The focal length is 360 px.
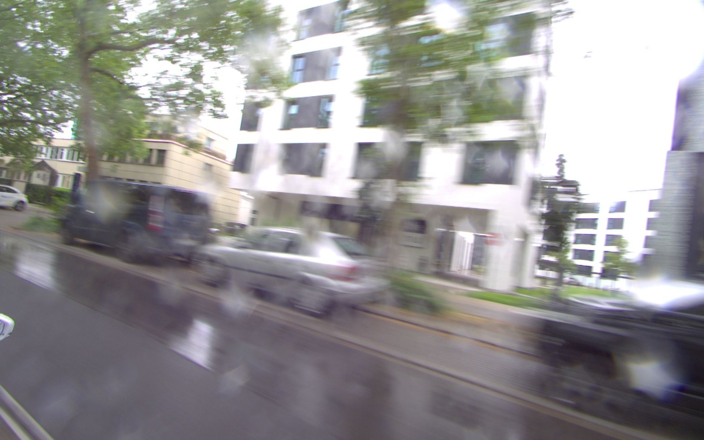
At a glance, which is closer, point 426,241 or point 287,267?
point 287,267

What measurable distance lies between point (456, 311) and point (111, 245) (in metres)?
8.96

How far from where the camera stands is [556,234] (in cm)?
1289

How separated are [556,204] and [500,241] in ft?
11.5

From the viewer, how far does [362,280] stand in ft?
21.4

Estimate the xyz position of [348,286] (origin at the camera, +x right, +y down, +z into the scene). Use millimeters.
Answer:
(-79, 925, 6122)

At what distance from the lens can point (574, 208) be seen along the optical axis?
40.9 ft

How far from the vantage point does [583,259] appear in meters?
72.3

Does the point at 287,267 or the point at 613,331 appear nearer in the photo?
the point at 613,331

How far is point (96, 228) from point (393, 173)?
8064 mm

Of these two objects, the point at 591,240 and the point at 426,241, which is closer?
the point at 426,241

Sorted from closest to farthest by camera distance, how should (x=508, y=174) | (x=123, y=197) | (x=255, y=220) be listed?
(x=123, y=197) < (x=508, y=174) < (x=255, y=220)

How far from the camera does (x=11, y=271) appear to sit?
651 cm

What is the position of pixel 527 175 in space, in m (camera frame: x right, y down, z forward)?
(9.71, -2.94, 20.25)

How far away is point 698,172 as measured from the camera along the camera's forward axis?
44.7 ft

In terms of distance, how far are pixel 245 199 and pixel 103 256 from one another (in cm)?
3961

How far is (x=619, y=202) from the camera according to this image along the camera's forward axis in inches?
2649

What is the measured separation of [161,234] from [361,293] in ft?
17.7

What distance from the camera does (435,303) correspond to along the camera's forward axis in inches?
310

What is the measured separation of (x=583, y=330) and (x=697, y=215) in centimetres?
1433

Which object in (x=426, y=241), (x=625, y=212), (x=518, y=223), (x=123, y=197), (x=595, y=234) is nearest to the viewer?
(x=123, y=197)

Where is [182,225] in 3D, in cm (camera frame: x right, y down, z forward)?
(-429, -10, 907)

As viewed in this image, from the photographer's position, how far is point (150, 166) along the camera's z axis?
32282mm
